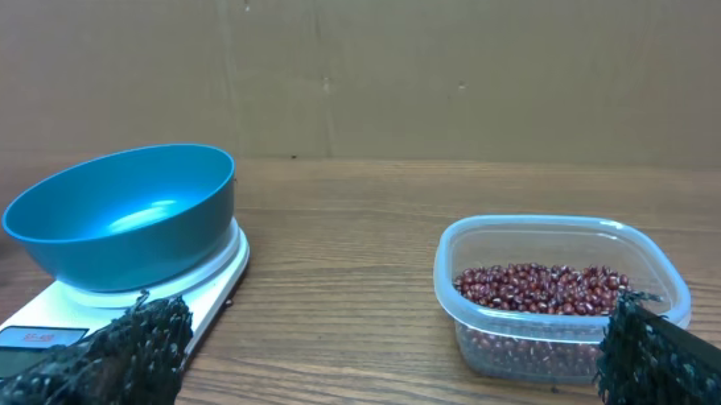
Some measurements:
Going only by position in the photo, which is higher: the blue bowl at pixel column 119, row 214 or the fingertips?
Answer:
the blue bowl at pixel column 119, row 214
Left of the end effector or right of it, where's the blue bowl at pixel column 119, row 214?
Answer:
left
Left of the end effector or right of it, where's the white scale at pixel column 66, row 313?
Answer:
left
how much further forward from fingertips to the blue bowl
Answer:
28.0 centimetres
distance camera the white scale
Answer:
33.3 centimetres
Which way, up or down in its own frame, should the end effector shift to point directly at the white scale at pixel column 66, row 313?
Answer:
down
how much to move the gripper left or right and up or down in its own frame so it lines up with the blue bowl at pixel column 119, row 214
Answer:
27.4 centimetres to the left / 14.2 centimetres down
